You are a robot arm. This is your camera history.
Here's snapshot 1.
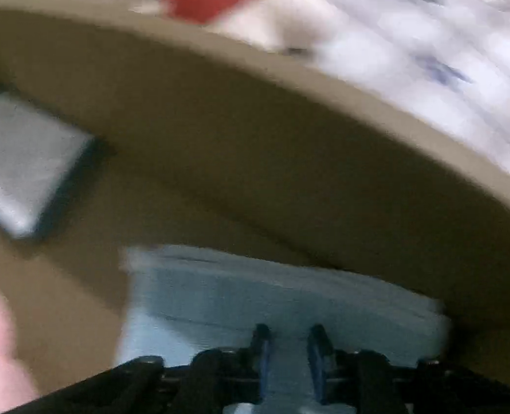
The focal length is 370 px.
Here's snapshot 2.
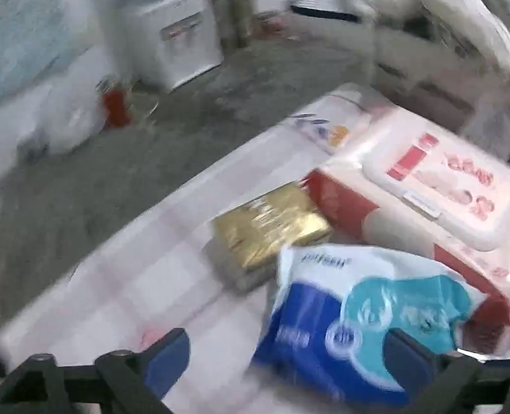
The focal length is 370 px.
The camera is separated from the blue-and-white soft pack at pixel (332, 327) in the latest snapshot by 18.4 cm.
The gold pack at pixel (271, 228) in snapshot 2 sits 24.8 cm from the camera.
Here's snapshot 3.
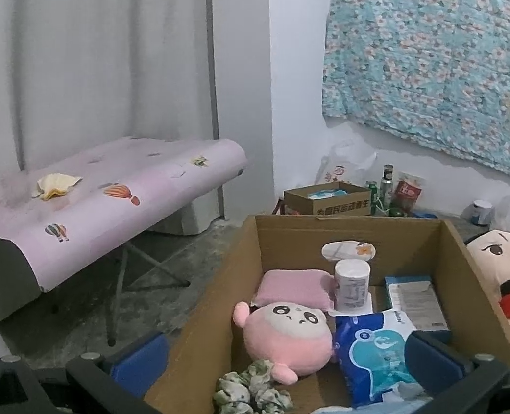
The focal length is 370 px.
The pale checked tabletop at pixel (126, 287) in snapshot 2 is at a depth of 26.5 cm.
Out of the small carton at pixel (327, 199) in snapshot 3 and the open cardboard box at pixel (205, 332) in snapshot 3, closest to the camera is the open cardboard box.
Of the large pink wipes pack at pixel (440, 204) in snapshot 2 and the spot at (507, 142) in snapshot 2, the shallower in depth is the large pink wipes pack at pixel (440, 204) in snapshot 2.
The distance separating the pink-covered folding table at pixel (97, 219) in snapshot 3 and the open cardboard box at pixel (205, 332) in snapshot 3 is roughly 48.5 cm.
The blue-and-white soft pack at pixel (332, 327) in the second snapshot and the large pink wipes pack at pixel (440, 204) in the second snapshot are 10.5 cm apart.
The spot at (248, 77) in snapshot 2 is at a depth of 126.2 cm.
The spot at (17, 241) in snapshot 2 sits 93.8 cm from the camera.
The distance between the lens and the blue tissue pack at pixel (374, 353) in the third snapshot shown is 33.8 cm.
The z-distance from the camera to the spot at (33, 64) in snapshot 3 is 96.6 cm.
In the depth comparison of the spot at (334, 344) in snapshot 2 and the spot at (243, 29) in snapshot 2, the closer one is the spot at (334, 344) in snapshot 2.
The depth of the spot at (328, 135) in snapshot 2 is 33.5 cm.
